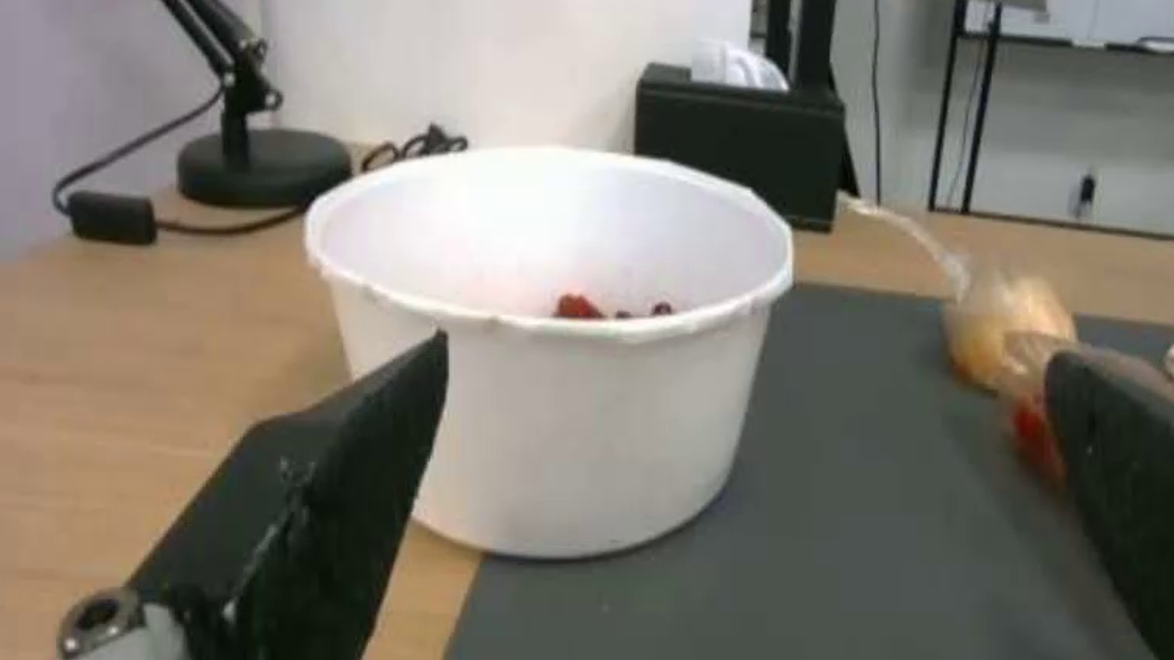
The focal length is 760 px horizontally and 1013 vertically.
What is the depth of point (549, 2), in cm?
82.5
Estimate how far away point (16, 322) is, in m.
0.467
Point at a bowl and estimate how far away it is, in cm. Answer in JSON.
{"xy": [568, 328], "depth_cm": 28.1}
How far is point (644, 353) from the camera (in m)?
0.297
